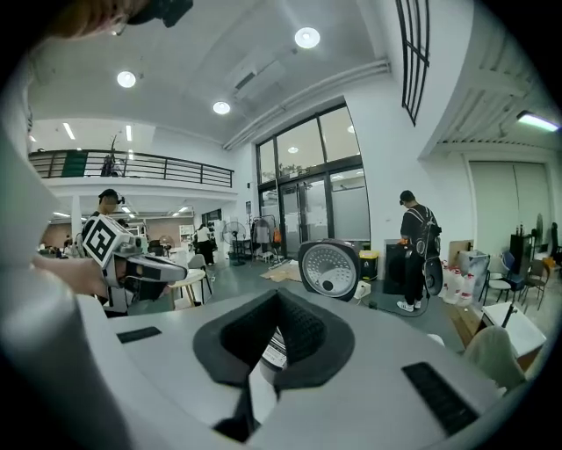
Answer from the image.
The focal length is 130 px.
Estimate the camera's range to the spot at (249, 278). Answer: Roughly 9.9 feet
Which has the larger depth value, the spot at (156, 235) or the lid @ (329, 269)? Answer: The spot at (156, 235)
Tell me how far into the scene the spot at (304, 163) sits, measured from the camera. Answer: Roughly 12.1 feet
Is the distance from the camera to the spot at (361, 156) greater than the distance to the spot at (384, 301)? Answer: Yep
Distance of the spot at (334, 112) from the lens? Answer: Roughly 9.8 feet
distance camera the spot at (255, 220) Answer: Roughly 13.9 feet
